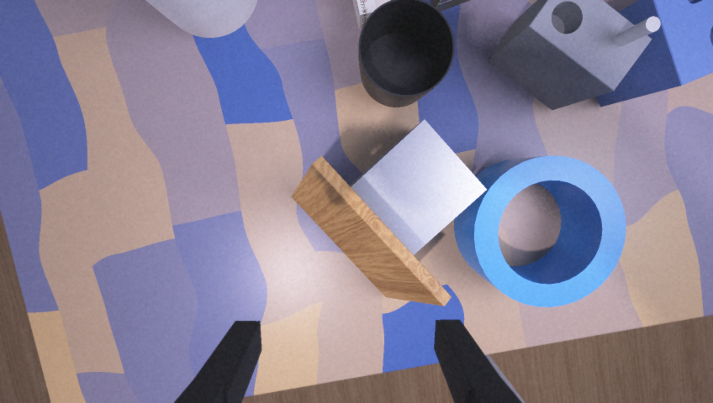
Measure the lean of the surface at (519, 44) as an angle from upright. 0 deg
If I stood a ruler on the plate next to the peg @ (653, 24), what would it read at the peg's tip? 23 millimeters
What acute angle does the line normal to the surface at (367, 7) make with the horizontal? 90 deg
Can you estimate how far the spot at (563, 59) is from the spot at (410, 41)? 113 millimeters
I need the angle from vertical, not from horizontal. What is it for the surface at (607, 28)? 90 deg
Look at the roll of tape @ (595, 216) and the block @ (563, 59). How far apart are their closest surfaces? 44 millimeters
